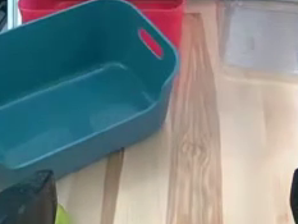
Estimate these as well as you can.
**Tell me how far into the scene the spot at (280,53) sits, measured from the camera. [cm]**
about 43.8 cm

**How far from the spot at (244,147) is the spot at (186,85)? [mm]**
about 101 mm

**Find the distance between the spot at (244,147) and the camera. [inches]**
about 15.4 in

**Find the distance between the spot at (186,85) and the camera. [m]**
about 0.452 m

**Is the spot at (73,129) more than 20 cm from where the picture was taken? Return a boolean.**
true

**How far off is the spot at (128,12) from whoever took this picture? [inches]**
about 16.5 in

